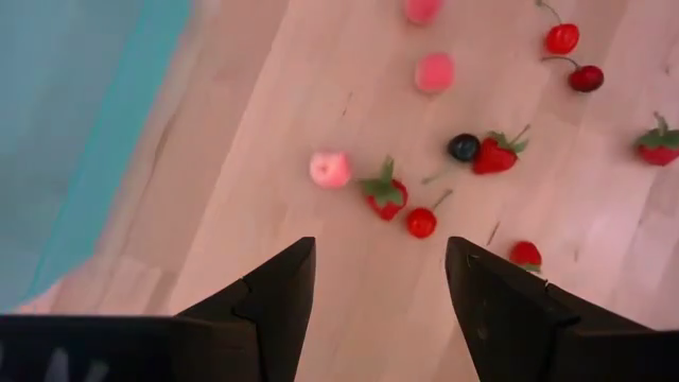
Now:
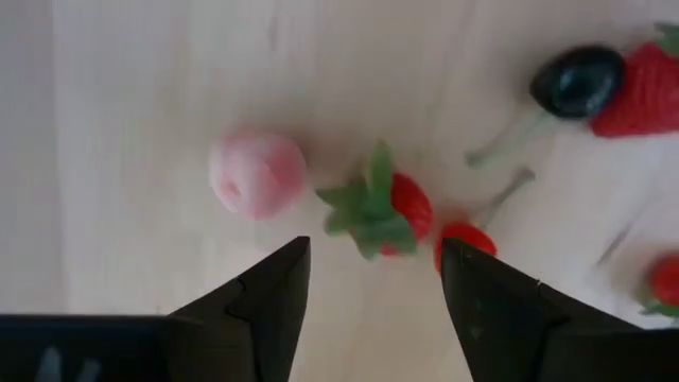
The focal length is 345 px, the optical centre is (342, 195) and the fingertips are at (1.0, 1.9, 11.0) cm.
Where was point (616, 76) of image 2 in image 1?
[477, 147]
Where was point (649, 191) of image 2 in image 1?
[503, 204]
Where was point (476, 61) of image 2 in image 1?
[425, 135]
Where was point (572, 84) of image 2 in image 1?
[461, 147]
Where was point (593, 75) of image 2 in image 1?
[468, 147]
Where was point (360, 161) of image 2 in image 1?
[375, 172]
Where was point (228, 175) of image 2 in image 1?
[323, 163]
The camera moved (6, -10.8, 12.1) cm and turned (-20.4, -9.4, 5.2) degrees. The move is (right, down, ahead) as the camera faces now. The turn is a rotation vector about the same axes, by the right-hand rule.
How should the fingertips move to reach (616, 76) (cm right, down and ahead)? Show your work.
Match in image 1: (477, 147)
Lens distortion: small
Corrected for the turn = (477, 147) rotated by (20.4, 9.4, -5.2) degrees = (561, -21)
Shift in y = -21 - 76 = -97 px
Pixels from centre = -21 - 195 = -216 px
Depth = (focal length · move down - pixels from centre · move ahead) / shift = (345 · (-10.8) - (-216) · 12.1) / (-97) = (-3726 - (-2613.6)) / (-97) = -1112.4 / (-97) = 11.5 cm
Right of the camera ≈ 9.3 cm
Down from the camera ≈ -4.0 cm
Offset = (right, down, depth) - fingertips = (9.3, -4.0, 11.5) - (1.0, 1.9, 11.0) = (8.3, -5.9, 0.5) cm
If I closed now, would that point be between the fingertips? no
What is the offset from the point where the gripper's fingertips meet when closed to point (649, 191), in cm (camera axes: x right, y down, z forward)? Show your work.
Match in image 1: (503, 204)
Lens distortion: small
Corrected for the turn = (503, 204) rotated by (20.4, 9.4, -5.2) degrees = (587, 50)
Shift in y = 50 - 191 = -141 px
Pixels from centre = 50 - 195 = -145 px
Depth = (focal length · move down - pixels from centre · move ahead) / shift = (345 · (-10.8) - (-145) · 12.1) / (-141) = (-3726 - (-1754.5)) / (-141) = -1971.5 / (-141) = 14.0 cm
Right of the camera ≈ 12.7 cm
Down from the camera ≈ -0.1 cm
Offset = (right, down, depth) - fingertips = (12.7, -0.1, 14.0) - (1.0, 1.9, 11.0) = (11.7, -2.0, 3.0) cm
If I closed now, would that point be between the fingertips? no
